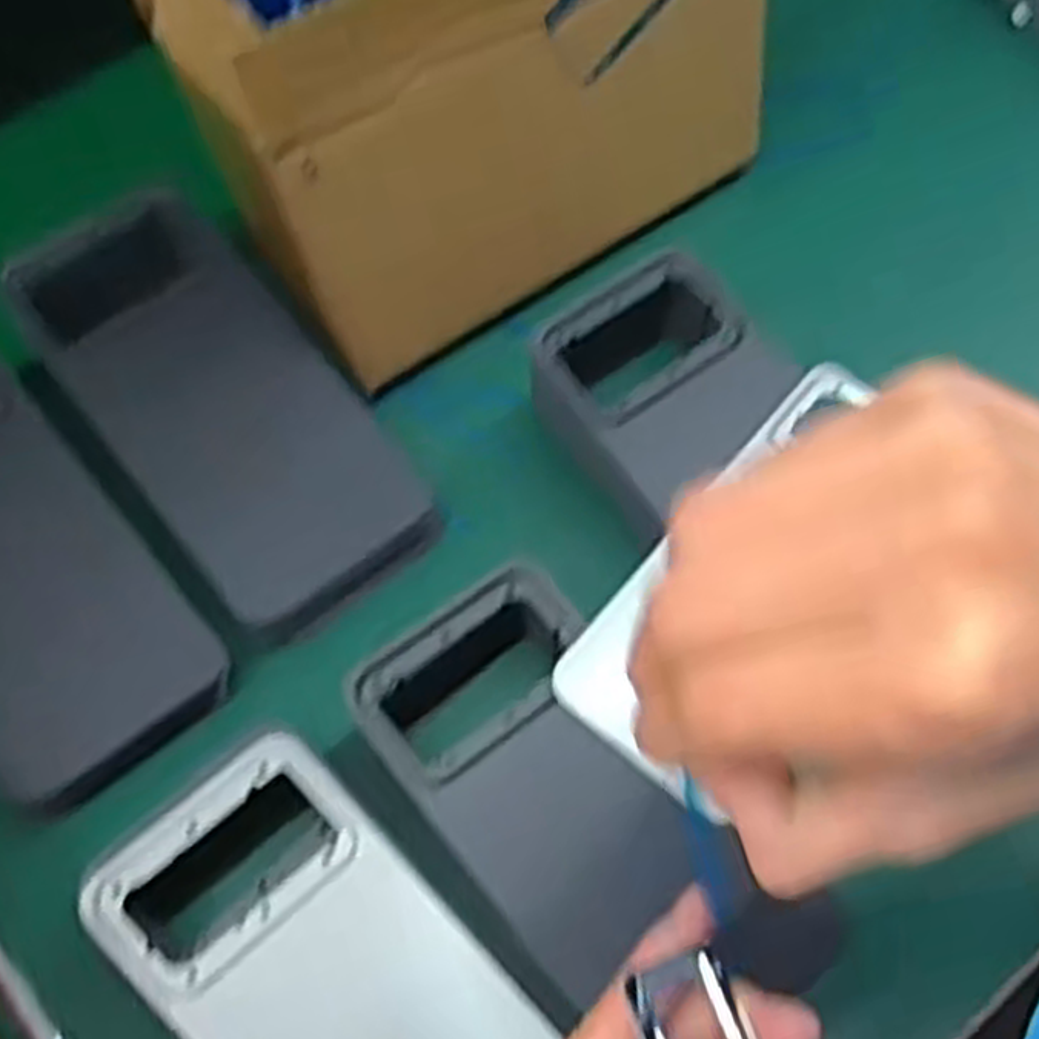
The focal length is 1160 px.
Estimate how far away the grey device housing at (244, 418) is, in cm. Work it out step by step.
Edge pixels: (84, 221), (358, 589)
Physical span ~ 15.8 cm
Span in pixels = sqrt((358 - 84)**2 + (589 - 221)**2) = 459 px
Distance = focal length * physical span / span in pixels = 1160 * 15.8 / 459 = 39.9 cm
